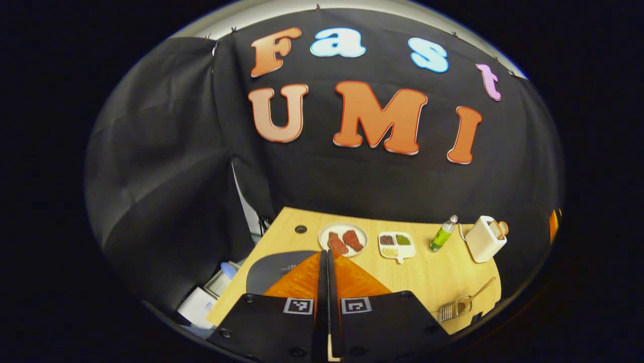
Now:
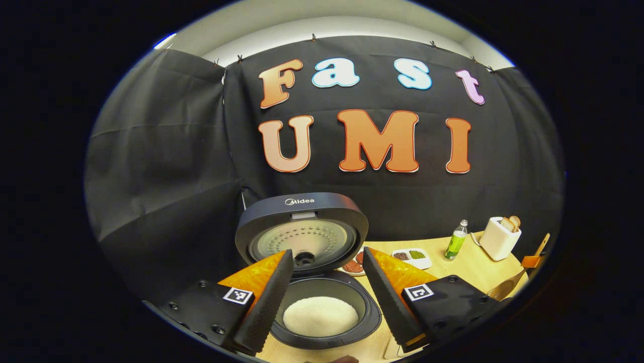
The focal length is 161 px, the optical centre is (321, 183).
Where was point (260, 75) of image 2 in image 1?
[253, 44]
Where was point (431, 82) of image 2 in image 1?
[447, 67]
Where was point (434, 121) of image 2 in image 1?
[444, 107]
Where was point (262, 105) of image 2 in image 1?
[253, 73]
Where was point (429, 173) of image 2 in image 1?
[429, 158]
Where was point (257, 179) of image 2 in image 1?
[247, 146]
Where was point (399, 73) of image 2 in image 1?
[413, 51]
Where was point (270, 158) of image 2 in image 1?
[260, 127]
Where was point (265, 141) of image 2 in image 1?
[255, 110]
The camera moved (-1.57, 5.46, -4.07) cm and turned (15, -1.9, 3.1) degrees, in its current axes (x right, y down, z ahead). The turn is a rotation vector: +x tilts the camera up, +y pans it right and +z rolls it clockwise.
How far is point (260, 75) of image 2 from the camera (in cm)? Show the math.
Match in image 1: (253, 44)
Lens distortion: too large to triangulate
Depth ≈ 69.7 cm
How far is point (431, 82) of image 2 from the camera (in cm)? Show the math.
Match in image 1: (447, 67)
Lens distortion: too large to triangulate
Depth ≈ 46.7 cm
